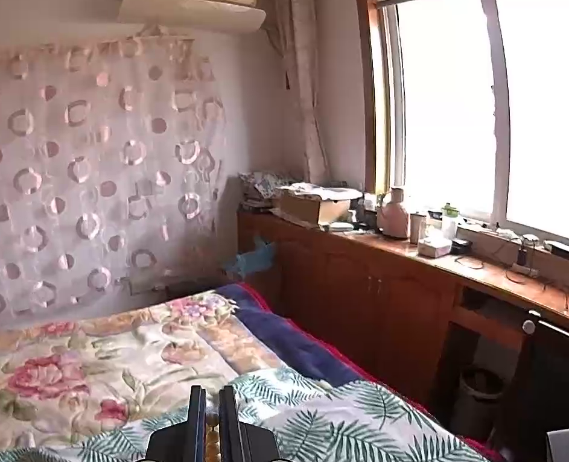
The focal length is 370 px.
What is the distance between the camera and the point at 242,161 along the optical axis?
2.401m

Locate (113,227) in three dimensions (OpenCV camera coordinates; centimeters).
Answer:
(-95.5, -4.3, 194.1)

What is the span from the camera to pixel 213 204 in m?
2.297

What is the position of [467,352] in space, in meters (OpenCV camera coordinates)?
(0.888, 0.512, 1.532)

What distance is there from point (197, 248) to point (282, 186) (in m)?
0.659

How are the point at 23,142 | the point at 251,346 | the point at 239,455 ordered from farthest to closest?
the point at 23,142, the point at 251,346, the point at 239,455

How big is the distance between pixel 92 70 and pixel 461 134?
197.1 centimetres

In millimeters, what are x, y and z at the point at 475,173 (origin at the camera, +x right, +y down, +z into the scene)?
(987, -334, 1726)

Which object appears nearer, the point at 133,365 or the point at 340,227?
the point at 133,365

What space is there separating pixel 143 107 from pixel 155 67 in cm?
26.1

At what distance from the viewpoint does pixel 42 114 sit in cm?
159.5

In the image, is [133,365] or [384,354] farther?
[384,354]

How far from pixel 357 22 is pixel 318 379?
198.6 cm

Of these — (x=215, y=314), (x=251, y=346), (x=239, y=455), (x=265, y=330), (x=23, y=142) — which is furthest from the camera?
(x=23, y=142)

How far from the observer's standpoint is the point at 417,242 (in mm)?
1667

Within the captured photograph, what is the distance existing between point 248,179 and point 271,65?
0.860 meters

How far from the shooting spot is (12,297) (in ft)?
5.249

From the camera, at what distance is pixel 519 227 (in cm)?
151.8

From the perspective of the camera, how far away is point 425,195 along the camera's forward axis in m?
1.995

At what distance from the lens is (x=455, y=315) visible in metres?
1.306

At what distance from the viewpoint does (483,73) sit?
1.583 meters

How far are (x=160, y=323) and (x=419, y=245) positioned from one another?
111.8 centimetres

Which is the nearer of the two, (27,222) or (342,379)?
(342,379)
